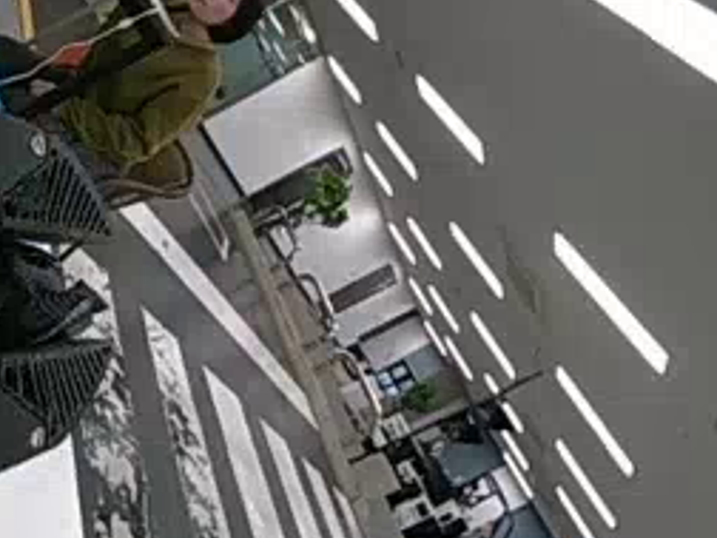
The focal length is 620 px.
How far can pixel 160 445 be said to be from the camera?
2600 mm

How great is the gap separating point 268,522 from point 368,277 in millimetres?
5222

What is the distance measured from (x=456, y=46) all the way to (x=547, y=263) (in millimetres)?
1982

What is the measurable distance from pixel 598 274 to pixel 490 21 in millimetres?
1939

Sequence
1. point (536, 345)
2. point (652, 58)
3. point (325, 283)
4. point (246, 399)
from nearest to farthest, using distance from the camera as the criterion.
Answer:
point (652, 58) < point (246, 399) < point (536, 345) < point (325, 283)

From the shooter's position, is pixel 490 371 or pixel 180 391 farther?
pixel 490 371

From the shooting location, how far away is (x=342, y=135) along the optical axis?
7657 millimetres

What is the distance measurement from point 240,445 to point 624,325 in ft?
9.211

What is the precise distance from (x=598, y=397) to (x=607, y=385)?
18.02 inches

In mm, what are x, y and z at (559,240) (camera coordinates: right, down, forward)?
(1531, -216, 4907)

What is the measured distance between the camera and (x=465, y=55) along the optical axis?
5009 millimetres

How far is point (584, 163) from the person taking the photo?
13.289 feet

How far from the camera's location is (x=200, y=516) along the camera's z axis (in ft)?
8.582

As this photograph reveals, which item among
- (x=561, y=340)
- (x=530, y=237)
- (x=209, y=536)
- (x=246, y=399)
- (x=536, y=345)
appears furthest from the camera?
(x=536, y=345)

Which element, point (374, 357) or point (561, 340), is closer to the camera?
point (561, 340)

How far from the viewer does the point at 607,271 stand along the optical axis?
4498 mm

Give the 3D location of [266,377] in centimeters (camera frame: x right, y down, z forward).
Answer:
(-85.7, 99.4, 560.1)

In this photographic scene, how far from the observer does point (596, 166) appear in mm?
3934

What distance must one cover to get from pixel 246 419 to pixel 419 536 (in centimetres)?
574.4

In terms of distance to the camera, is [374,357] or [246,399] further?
[374,357]

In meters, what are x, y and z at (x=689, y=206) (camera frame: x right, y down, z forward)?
(1.647, -0.311, 3.228)

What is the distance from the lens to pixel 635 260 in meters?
4.032

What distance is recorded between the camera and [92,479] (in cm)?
196.3
